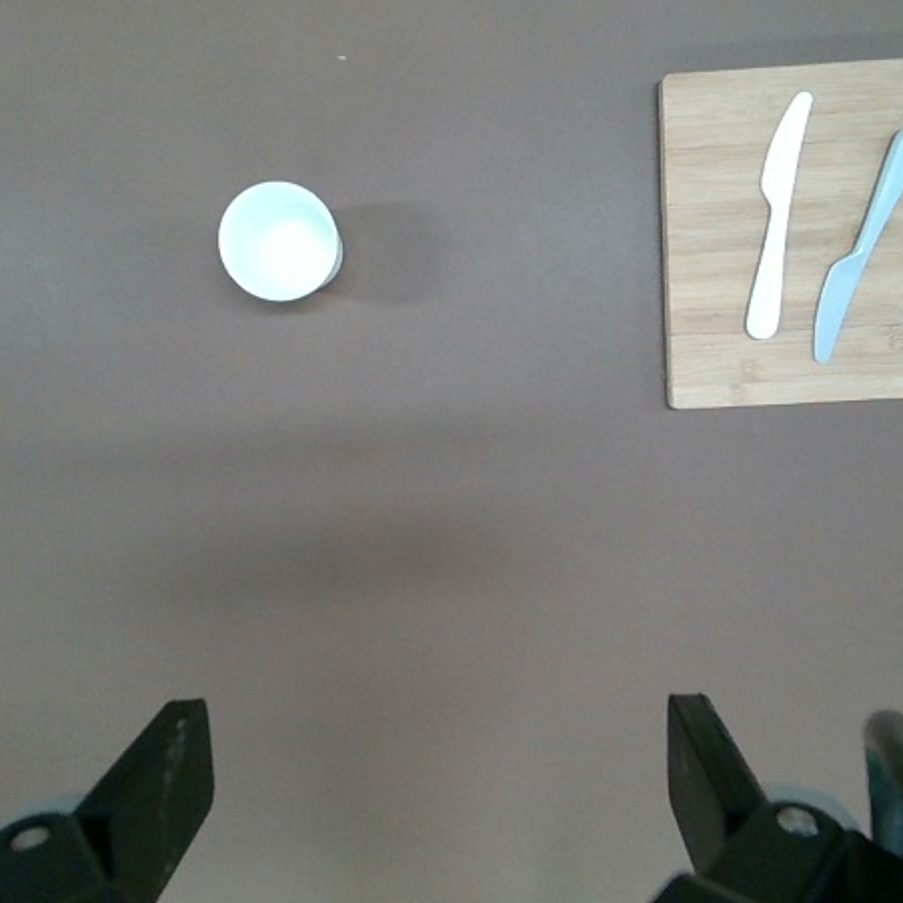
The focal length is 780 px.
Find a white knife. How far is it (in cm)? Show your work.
Location: (789, 137)
Edges: (757, 339), (792, 99)
Size in pixels = sqrt((792 - 757)^2 + (339 - 99)^2) = 243 px
Actual size ≈ 17.0 cm
Depth = focal length * actual size / size in pixels = 780 * 17.0 / 243 = 54.6 cm
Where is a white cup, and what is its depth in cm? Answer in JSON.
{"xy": [277, 233], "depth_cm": 53.5}
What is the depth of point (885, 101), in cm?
54.6
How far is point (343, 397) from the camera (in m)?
0.59
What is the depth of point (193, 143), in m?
0.57
